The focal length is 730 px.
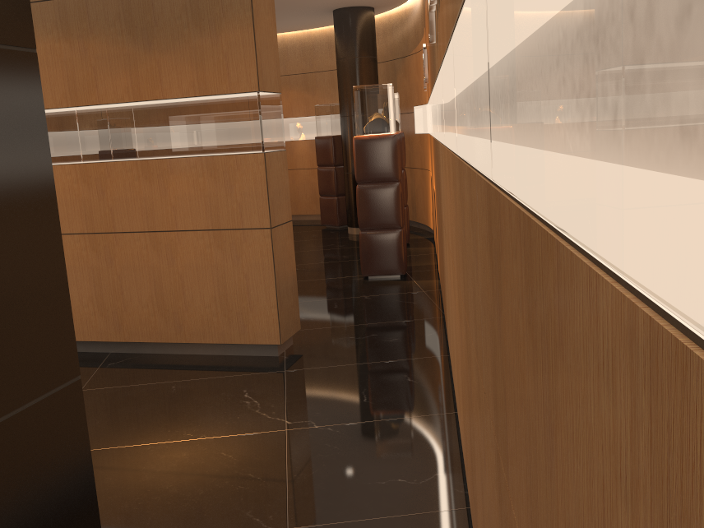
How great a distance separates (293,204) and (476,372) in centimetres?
1154

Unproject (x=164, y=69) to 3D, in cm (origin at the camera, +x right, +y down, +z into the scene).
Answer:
(-128, -133, 499)

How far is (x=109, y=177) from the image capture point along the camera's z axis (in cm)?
527

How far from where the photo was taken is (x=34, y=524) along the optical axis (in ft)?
6.09

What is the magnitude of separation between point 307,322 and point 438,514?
129 inches

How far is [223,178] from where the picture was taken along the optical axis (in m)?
5.03

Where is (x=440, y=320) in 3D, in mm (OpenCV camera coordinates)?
(716, 456, 5904)

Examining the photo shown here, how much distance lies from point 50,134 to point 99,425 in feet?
7.66

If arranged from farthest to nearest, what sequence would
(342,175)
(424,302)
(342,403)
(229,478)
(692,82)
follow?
(342,175), (424,302), (342,403), (229,478), (692,82)

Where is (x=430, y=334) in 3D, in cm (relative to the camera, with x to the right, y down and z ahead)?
(60, 53, 553)

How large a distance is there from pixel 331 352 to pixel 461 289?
108 inches

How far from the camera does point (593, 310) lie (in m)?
0.54

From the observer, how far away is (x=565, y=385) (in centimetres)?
67

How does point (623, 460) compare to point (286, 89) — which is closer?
point (623, 460)

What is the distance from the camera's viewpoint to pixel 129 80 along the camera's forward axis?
5.08 m

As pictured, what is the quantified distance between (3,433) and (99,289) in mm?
3876

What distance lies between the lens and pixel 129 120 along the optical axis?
5.15 meters

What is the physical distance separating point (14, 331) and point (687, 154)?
1766 mm

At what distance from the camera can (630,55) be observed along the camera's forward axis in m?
0.43

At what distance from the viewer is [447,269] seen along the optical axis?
421 cm

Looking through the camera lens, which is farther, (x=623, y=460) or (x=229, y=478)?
(x=229, y=478)

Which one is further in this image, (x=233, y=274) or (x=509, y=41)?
(x=233, y=274)

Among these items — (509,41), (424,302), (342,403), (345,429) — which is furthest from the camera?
(424,302)
